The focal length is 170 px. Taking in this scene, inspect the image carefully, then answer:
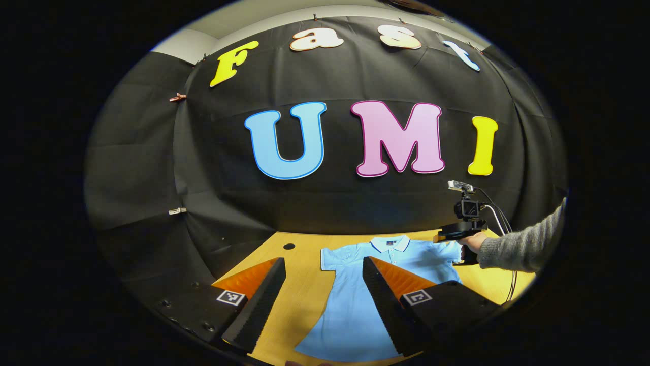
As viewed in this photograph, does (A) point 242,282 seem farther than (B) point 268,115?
No

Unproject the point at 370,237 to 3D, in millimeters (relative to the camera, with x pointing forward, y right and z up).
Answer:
(638, 198, -243)

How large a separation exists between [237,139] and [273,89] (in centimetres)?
27.9

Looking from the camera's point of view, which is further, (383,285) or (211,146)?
(211,146)

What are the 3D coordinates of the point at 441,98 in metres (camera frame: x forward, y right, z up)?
(0.414, 0.450, 0.385)

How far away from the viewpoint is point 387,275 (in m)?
0.10

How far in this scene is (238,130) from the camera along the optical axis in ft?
1.91

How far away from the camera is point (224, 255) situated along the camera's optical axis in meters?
0.68

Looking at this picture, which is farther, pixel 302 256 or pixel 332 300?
pixel 302 256

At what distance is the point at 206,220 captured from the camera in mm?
636

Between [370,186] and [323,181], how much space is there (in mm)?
173

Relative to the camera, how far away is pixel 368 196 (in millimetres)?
581

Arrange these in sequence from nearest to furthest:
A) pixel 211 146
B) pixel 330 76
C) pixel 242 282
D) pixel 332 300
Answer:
pixel 242 282
pixel 332 300
pixel 330 76
pixel 211 146

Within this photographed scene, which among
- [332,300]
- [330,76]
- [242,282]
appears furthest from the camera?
[330,76]

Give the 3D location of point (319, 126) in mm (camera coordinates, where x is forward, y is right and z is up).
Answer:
(533, -18, 238)

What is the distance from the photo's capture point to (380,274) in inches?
4.16

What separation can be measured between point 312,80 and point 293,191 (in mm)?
499

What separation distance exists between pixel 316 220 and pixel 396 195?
33.4 centimetres

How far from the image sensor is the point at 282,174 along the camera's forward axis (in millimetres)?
601

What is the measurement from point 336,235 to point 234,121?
71.5cm

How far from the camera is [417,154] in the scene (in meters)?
0.50

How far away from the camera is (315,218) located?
645 millimetres

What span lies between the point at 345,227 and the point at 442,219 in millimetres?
438
